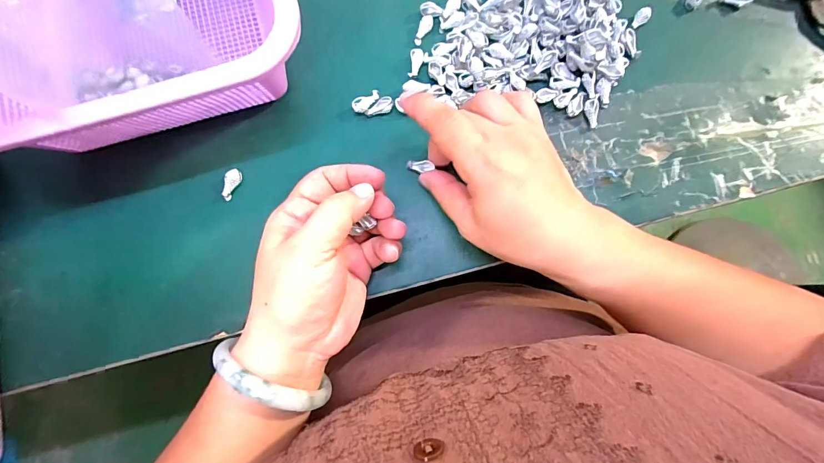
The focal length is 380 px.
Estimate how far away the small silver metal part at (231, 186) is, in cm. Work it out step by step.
Edges: (238, 169), (222, 196)
Real size ~ 2.3 cm
Size in the image = sqrt((238 - 222)**2 + (196 - 169)**2) = 31 px
Depth = focal length * real size / size in the image = 380 * 2.3 / 31 = 28.2 cm
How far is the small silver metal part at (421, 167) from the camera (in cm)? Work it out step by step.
Edges: (407, 168), (435, 166)
Real size ~ 2.0 cm
Size in the image = sqrt((435 - 407)**2 + (168 - 166)**2) = 28 px
Depth = focal length * real size / size in the image = 380 * 2.0 / 28 = 27.1 cm
